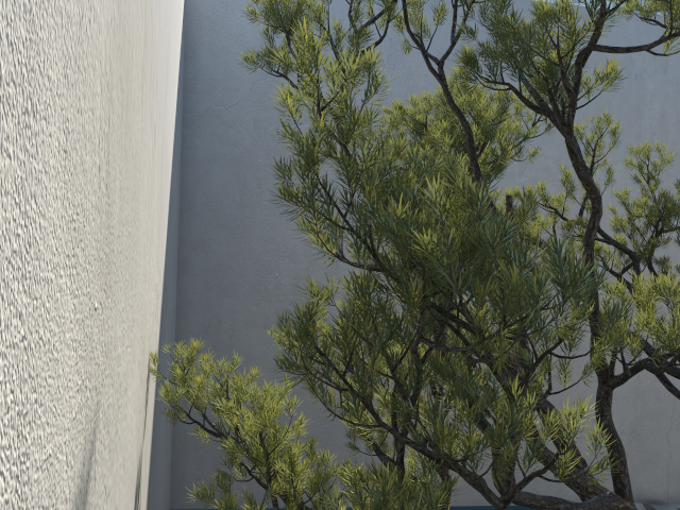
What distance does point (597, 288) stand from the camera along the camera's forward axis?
3.62 feet

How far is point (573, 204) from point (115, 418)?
4.18m

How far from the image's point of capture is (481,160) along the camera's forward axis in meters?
2.09

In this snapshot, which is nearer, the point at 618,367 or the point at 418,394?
the point at 418,394

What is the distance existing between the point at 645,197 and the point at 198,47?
270 cm

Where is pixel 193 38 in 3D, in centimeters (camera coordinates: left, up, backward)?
(72, 107, -485)

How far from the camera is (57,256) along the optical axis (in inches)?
28.9

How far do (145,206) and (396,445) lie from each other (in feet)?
3.01

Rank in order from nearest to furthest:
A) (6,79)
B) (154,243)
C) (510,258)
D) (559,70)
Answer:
1. (6,79)
2. (510,258)
3. (559,70)
4. (154,243)

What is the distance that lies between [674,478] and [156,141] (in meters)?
4.08

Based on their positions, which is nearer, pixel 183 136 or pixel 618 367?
pixel 183 136

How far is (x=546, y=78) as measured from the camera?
1.55 m

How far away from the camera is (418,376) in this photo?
3.55 feet

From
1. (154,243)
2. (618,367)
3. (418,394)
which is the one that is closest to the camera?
(418,394)

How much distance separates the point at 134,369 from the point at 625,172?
13.3 ft

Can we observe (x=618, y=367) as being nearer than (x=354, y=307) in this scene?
No

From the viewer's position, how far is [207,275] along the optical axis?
15.9 feet

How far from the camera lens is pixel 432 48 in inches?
198

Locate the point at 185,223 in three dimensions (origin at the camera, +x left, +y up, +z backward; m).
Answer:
(0.77, 0.15, -4.83)

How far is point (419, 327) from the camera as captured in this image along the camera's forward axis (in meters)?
1.09

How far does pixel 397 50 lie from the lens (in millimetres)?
4999

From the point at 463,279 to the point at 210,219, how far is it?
155 inches

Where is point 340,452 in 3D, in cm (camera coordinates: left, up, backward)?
(0, -104, -493)
